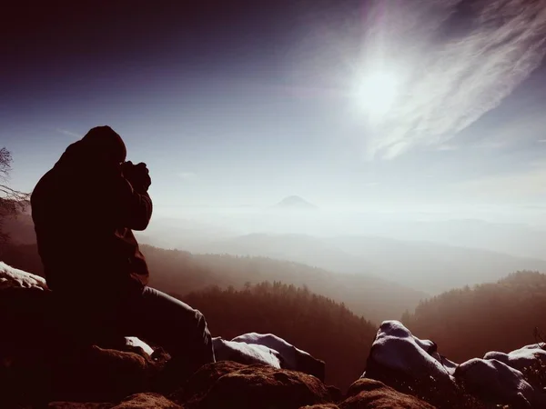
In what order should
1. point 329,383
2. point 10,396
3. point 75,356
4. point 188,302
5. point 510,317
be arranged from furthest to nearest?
point 510,317
point 188,302
point 329,383
point 75,356
point 10,396

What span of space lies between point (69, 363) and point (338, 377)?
43.2 m

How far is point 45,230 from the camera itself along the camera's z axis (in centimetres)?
324

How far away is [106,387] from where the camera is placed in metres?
3.51

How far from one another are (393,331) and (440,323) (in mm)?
81889

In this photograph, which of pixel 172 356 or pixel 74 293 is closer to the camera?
pixel 74 293

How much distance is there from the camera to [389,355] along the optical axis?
8.80 m

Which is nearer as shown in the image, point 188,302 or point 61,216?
point 61,216

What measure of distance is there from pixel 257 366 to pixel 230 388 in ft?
2.37

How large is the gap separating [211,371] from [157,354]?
2282 millimetres

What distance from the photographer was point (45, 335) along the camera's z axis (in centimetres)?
368

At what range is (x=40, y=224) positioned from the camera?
10.8 feet

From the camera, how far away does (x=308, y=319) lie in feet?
176

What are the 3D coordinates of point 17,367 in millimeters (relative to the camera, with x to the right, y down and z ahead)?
(-3020, 1933, 3283)

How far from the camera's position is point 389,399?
2.83 metres

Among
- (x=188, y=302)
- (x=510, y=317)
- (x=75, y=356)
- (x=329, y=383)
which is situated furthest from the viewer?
(x=510, y=317)

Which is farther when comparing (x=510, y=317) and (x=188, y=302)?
(x=510, y=317)

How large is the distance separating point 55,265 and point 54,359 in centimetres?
130

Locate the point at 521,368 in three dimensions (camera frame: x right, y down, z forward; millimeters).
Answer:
(8564, 5652, 9547)

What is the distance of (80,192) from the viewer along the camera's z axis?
3191mm

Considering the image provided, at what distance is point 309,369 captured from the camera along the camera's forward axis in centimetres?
891

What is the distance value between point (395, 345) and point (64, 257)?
968cm

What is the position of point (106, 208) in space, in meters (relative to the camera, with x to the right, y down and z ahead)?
(-1.97, 0.05, 3.27)
